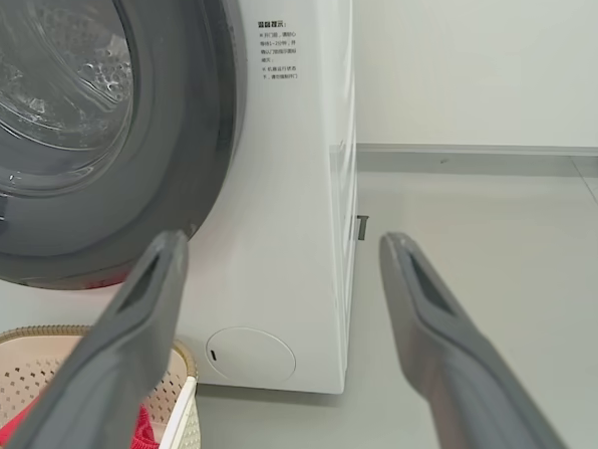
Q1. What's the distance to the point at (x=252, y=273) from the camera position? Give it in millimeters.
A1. Around 490 mm.

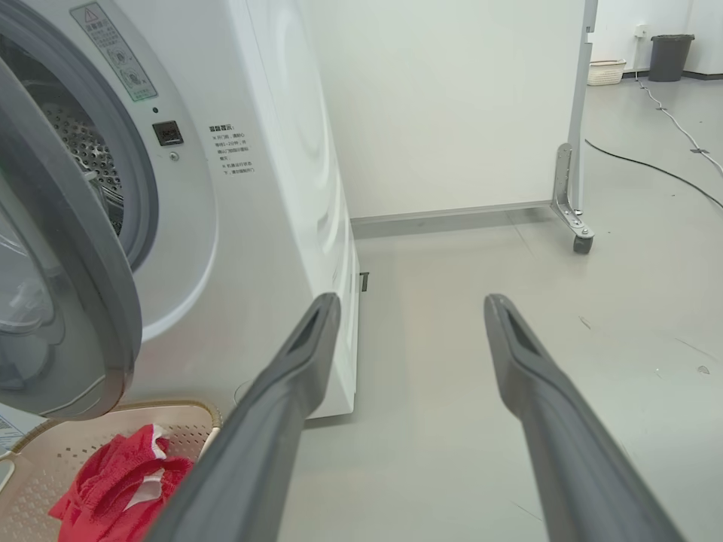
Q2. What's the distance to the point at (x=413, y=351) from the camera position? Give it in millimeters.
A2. Around 688 mm.

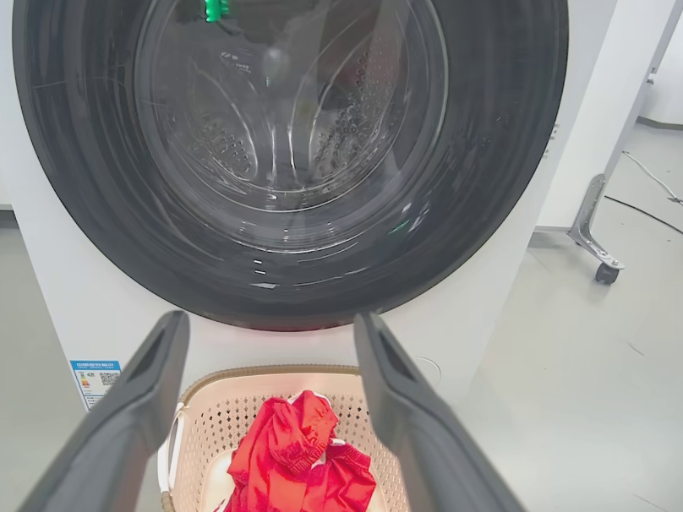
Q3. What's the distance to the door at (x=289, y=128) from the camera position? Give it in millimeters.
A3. Around 436 mm.

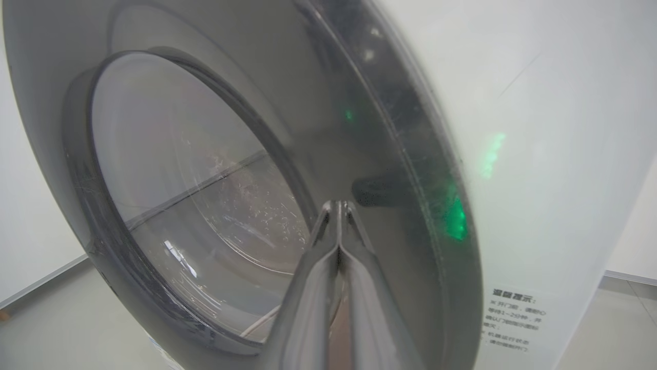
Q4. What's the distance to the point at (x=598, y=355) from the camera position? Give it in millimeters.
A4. Around 461 mm.

